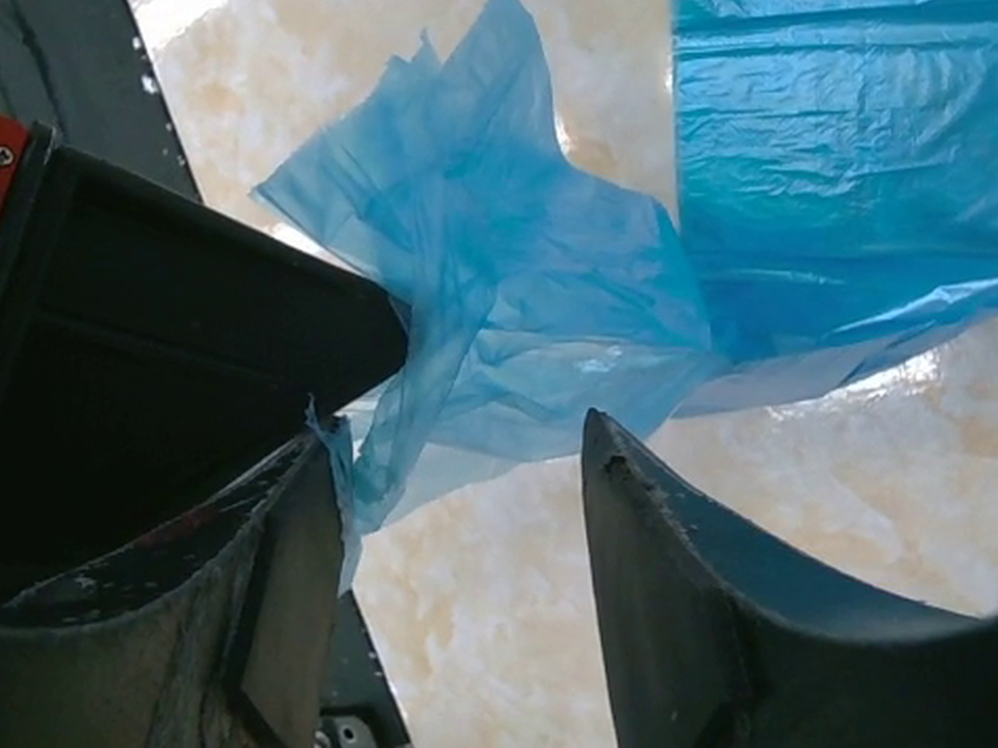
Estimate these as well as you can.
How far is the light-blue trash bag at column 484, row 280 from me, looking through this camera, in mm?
170 millimetres or so.
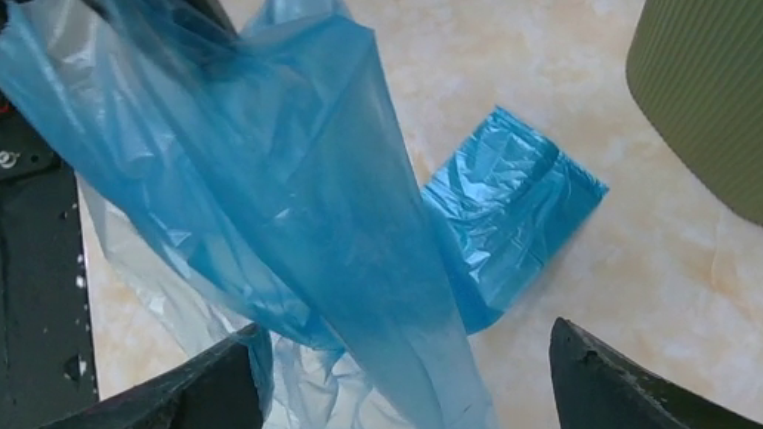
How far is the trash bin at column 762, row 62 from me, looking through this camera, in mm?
294 millimetres or so.
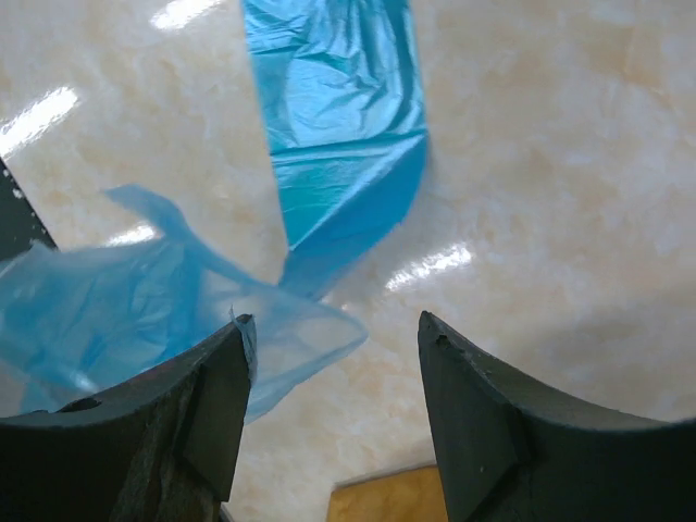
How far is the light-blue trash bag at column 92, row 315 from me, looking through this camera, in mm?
387 millimetres or so.
